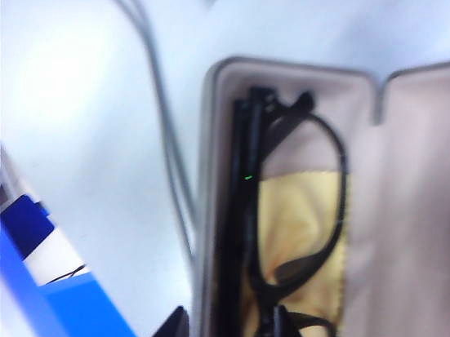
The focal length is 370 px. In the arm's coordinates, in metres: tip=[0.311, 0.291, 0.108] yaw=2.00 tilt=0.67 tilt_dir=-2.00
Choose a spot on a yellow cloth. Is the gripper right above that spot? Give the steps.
Yellow cloth: at (298, 201)
Going straight down, the gripper lands at: (314, 253)
Offset right in the image ≈ -0.006 m
Offset up in the image ≈ 0.020 m
Image right, in the arm's axes = (cos(yaw), sin(yaw)) = (cos(2.00), sin(2.00)) = (-0.416, 0.909)
Image up, in the arm's axes = (-sin(yaw), cos(yaw)) = (-0.909, -0.416)
Move = offset right × image right + offset up × image up = -0.006 × (-0.416, 0.909) + 0.020 × (-0.909, -0.416) = (-0.016, -0.014) m
New position = tip + move = (0.311, 0.291) + (-0.016, -0.014) = (0.295, 0.277) m
Length of the move = √((-0.016)² + (-0.014)²) = 0.021 m
Lined up (within 0.02 m)? 0.021 ≥ 0.02, so no
